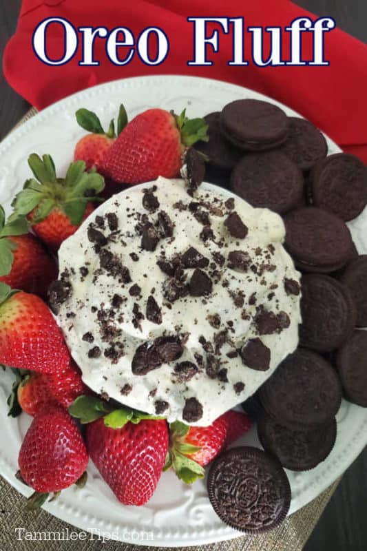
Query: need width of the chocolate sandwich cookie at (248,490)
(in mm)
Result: 46 mm
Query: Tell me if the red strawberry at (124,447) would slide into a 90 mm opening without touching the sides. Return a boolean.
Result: true
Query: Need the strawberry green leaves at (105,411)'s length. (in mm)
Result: 47 mm
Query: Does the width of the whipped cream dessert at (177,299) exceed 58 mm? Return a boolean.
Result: true
